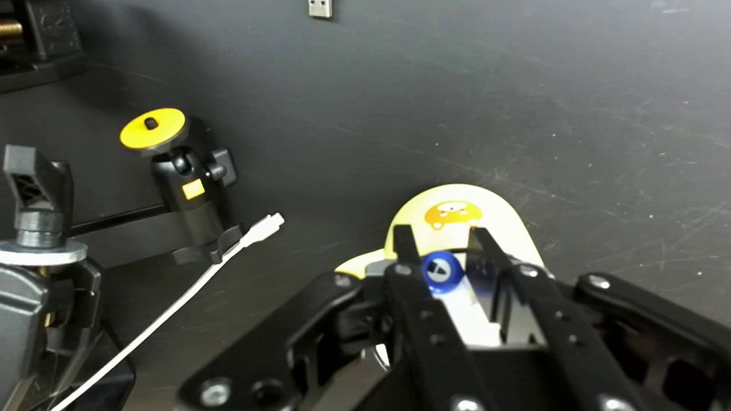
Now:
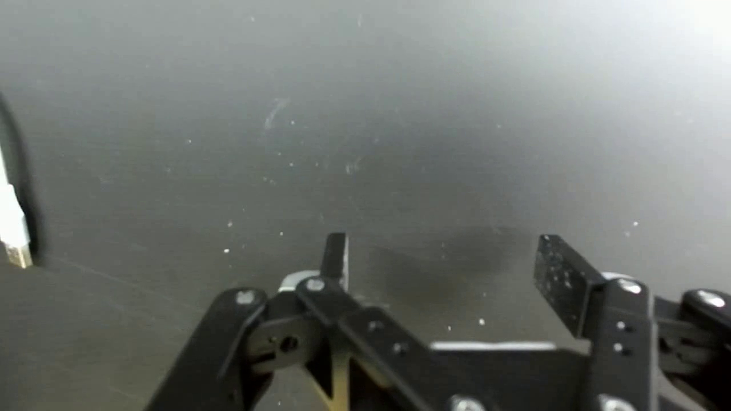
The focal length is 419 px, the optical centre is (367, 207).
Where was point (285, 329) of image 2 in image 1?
on the gripper
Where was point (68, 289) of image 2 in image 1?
[359, 44]
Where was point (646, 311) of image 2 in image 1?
on the gripper
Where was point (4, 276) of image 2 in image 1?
[297, 39]
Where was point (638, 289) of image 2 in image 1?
on the gripper
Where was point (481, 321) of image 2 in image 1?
out of view
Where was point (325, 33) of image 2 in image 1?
out of view
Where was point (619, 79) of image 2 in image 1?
out of view
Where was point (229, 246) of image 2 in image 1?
out of view
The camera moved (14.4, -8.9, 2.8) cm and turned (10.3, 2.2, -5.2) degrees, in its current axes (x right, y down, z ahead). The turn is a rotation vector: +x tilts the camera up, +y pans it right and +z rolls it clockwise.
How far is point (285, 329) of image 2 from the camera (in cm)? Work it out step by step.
Match in image 1: it moves with the camera, so can't triangulate
Estimated depth ≈ 11.3 cm
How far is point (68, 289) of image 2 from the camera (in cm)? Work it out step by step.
Match in image 1: (359, 44)
Lens distortion: small
Corrected for the turn = (359, 44) rotated by (-10.3, -2.2, 5.2) degrees = (354, 125)
Disparity in x = 354 - 68 = 286 px
Pixels from centre = 354 - 367 = -13 px
Depth = (focal length * move right - pixels from centre * move ahead) / disparity = (419 * 14.4 - (-13) * 2.8) / 286 = (6033.6 - (-36.4)) / 286 = 6070 / 286 = 21.2 cm
